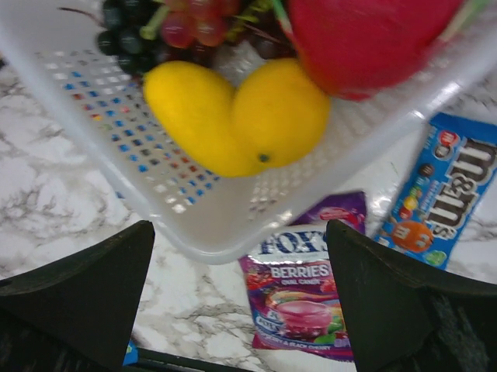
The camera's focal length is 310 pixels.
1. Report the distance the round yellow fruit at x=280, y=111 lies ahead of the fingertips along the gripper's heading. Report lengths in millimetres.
73mm along the approach axis.
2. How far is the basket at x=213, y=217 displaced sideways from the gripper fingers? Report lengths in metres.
Looks like 0.022m left.
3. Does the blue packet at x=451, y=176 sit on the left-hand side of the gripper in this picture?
nope
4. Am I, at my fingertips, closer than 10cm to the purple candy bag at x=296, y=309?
nope
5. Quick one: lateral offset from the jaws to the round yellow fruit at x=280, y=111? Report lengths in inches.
For the round yellow fruit at x=280, y=111: 1.0in right.
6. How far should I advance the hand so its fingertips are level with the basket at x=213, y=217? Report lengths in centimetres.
5.3cm.
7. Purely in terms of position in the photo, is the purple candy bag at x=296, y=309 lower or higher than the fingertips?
The purple candy bag at x=296, y=309 is lower in the photo.
